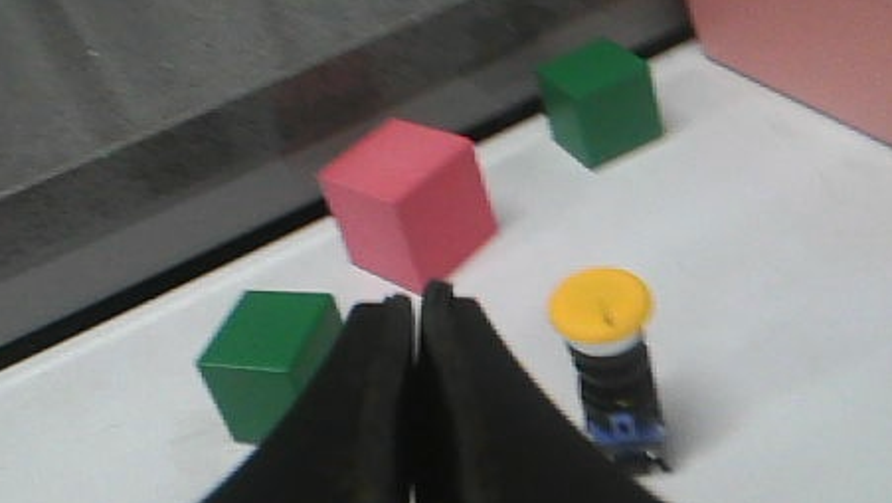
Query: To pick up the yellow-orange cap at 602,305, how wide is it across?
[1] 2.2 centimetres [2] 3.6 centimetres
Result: 2
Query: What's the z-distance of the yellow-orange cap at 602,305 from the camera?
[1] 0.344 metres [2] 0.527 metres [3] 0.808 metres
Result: 1
